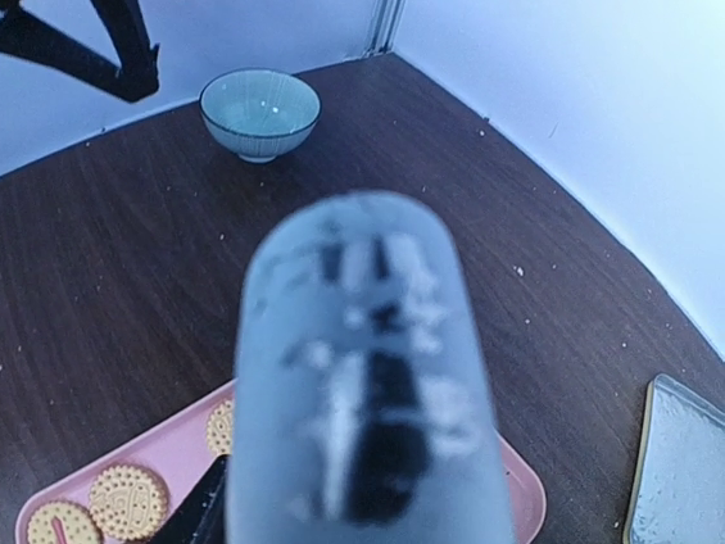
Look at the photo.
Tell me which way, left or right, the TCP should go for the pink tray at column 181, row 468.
Left
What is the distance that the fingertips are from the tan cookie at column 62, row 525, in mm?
219 mm
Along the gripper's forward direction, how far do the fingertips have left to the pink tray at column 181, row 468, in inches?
4 in
